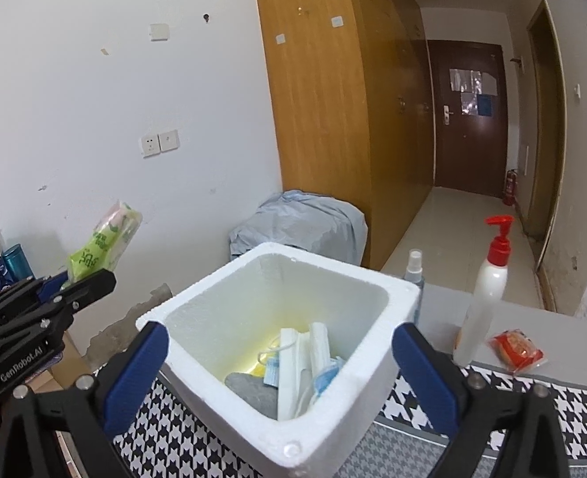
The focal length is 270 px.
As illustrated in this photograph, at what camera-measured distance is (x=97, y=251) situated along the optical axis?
15.4 centimetres

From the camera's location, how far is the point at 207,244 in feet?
4.322

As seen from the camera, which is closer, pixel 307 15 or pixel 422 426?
pixel 422 426

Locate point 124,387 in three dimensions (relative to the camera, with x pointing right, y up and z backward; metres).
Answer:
(-0.054, -0.048, -0.065)

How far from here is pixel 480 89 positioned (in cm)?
239.7

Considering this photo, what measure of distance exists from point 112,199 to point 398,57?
1.979m

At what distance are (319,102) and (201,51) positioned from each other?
2.180 feet

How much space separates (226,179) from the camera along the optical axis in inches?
52.50

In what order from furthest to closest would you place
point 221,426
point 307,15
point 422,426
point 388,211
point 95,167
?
point 388,211
point 307,15
point 95,167
point 422,426
point 221,426

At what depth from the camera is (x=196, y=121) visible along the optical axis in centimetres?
111.3

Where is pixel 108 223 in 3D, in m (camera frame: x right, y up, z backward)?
(-0.134, 0.012, -0.162)

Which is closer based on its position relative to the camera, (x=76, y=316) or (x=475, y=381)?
(x=475, y=381)

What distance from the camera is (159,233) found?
1086mm

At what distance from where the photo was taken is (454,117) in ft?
9.175

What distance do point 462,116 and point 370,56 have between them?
96.75 inches

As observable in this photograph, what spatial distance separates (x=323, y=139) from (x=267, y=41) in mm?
700

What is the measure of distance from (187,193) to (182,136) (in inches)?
10.44

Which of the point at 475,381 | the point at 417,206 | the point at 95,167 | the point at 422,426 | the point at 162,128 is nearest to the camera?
the point at 475,381

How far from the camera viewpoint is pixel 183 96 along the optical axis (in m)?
1.022

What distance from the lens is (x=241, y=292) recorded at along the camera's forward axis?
27.1cm

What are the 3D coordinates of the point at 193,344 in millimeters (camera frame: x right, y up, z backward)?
(-94, -100, -230)

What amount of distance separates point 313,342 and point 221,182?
1186 mm

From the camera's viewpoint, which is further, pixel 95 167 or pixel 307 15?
pixel 307 15
